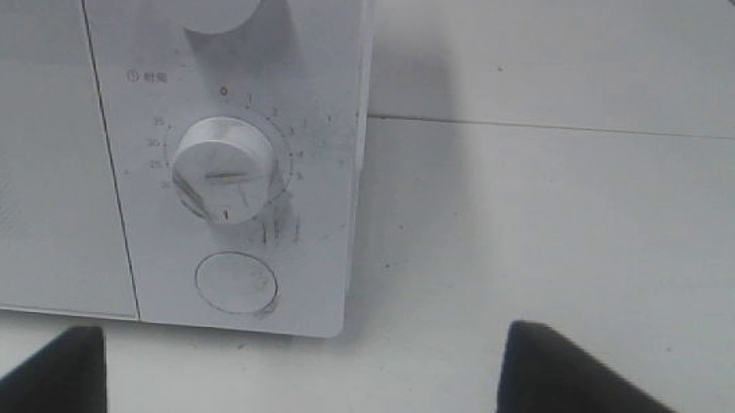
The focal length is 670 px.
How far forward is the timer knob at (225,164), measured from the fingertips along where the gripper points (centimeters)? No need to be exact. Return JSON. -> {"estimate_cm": 12}
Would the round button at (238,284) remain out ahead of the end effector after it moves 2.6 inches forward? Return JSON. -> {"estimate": true}
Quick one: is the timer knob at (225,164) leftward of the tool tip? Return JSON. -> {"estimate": true}
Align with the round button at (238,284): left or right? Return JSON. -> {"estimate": "left"}
